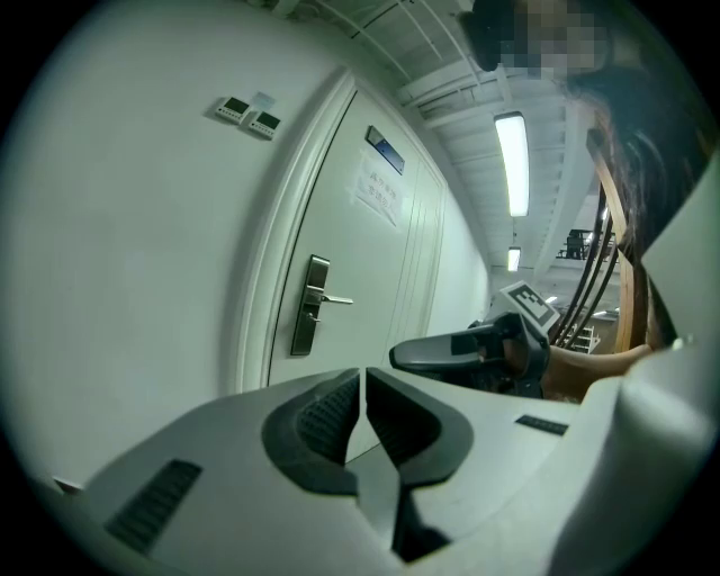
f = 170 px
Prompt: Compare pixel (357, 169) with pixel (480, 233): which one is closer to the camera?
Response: Pixel (357, 169).

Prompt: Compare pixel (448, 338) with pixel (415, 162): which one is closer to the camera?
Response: Pixel (448, 338).

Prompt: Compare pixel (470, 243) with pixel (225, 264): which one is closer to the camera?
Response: Pixel (225, 264).

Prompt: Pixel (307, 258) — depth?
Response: 50.5cm.

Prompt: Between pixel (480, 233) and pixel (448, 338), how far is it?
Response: 298.7cm.

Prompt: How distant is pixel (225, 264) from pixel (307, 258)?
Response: 23.1cm.

